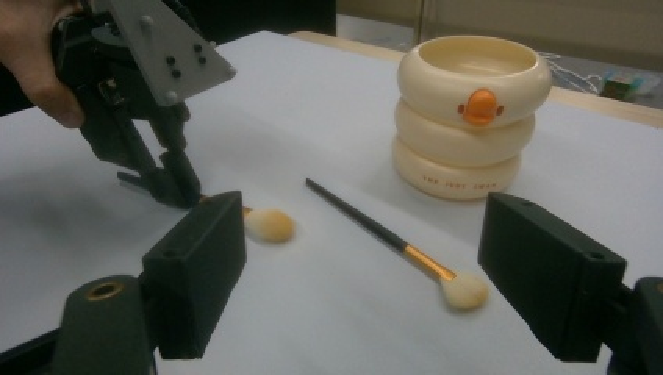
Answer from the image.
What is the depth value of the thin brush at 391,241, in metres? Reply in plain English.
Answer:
The thin brush at 391,241 is at a depth of 0.23 metres.
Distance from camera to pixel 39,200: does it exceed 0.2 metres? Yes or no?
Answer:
Yes.
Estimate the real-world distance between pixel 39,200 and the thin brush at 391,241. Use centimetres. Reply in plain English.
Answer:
The distance of pixel 39,200 from the thin brush at 391,241 is about 29 centimetres.
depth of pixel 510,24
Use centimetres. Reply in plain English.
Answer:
Pixel 510,24 lies at roughly 146 centimetres from the camera.
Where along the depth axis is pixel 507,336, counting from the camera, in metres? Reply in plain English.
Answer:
From the viewpoint of this photo, pixel 507,336 is 0.18 metres away.
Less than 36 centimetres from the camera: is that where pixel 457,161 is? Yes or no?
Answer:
Yes.
